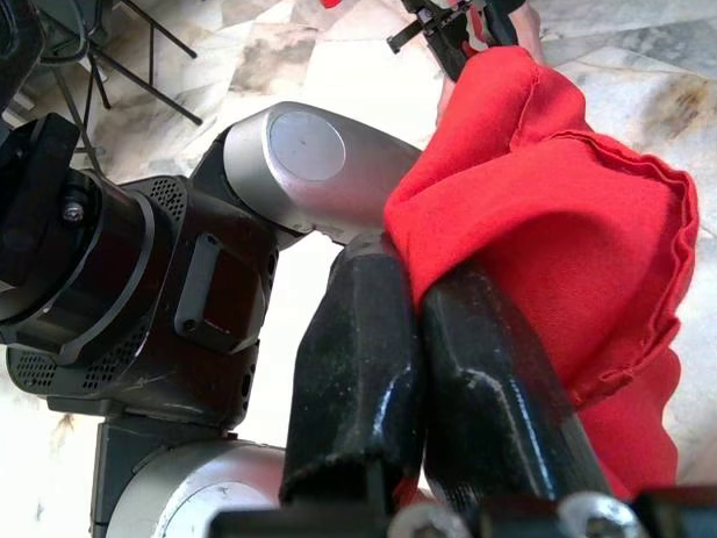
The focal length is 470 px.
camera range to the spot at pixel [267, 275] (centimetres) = 26.4
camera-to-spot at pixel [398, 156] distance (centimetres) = 32.2
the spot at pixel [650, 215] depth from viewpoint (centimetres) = 7.7
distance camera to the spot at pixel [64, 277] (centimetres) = 15.7
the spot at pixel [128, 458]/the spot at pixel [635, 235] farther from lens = spot at pixel [128, 458]
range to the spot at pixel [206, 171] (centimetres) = 28.8
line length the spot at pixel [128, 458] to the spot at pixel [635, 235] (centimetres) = 22.5
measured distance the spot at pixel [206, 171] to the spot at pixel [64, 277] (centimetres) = 14.6
